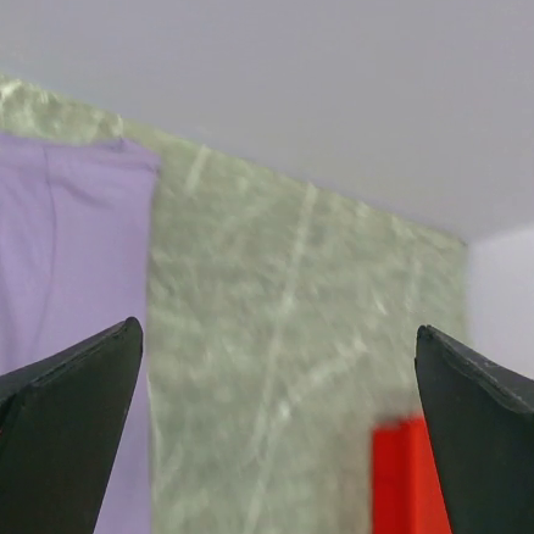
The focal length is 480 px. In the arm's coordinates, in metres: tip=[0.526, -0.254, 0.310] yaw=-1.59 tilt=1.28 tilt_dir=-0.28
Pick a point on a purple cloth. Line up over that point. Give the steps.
Purple cloth: pixel (17, 250)
Going straight down, the gripper lands at: (39, 382)
Offset right in the picture ≈ -0.032 m
Offset up in the picture ≈ 0.099 m
Picture right, in the arm's axes = (cos(yaw), sin(yaw)) = (cos(-1.59), sin(-1.59)) = (-0.019, -1.000)
Picture up, in the arm's axes = (-sin(yaw), cos(yaw)) = (1.000, -0.019)
Move = offset right × picture right + offset up × picture up = -0.032 × (-0.019, -1.000) + 0.099 × (1.000, -0.019) = (0.100, 0.030) m
Target = tip + move = (0.526, -0.254) + (0.100, 0.030) = (0.626, -0.224) m
Length of the move = √(0.100² + 0.030²) = 0.104 m
Lined up to begin with (within 0.02 m)? 0.104 ≥ 0.02, so no
